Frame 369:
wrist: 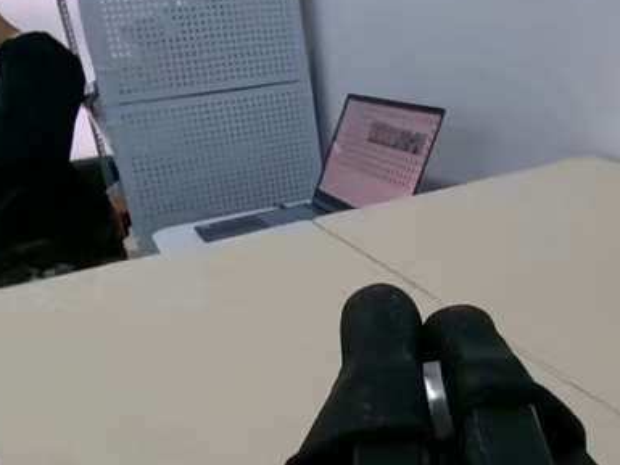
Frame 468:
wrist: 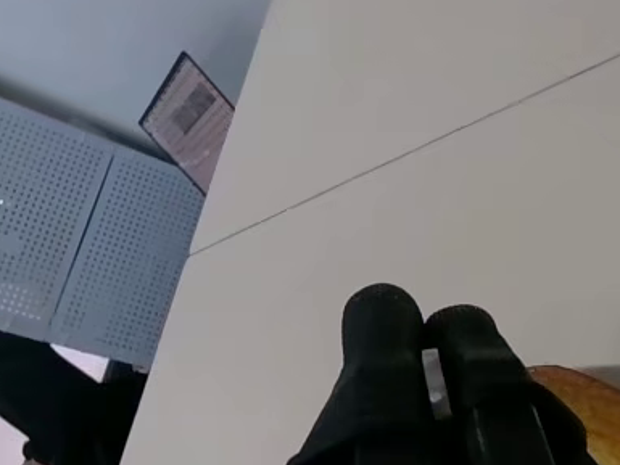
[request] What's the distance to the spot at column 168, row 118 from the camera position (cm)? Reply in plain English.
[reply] Measured from the camera, the spot at column 168, row 118 is 109.3 cm away.
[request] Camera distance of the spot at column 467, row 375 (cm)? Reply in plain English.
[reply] The spot at column 467, row 375 is at a depth of 7.1 cm.
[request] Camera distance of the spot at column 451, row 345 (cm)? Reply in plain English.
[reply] The spot at column 451, row 345 lies at roughly 8.1 cm from the camera.
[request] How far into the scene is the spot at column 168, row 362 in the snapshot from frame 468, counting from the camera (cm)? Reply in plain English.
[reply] The distance between the lens and the spot at column 168, row 362 in the snapshot from frame 468 is 56.5 cm.
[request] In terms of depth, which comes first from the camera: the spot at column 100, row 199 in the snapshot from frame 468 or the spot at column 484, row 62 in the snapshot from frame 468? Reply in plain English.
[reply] For the spot at column 100, row 199 in the snapshot from frame 468 versus the spot at column 484, row 62 in the snapshot from frame 468, closer to the camera is the spot at column 484, row 62 in the snapshot from frame 468.
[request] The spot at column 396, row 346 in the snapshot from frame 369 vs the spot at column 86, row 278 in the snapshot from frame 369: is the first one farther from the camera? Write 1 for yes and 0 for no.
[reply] 0
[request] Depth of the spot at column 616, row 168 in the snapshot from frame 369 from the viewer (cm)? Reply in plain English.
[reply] Along the camera's viewing axis, the spot at column 616, row 168 in the snapshot from frame 369 is 72.5 cm out.
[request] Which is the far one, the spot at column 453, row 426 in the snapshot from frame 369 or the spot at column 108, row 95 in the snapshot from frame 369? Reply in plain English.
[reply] Looking at the spot at column 453, row 426 in the snapshot from frame 369 and the spot at column 108, row 95 in the snapshot from frame 369, the one further back is the spot at column 108, row 95 in the snapshot from frame 369.
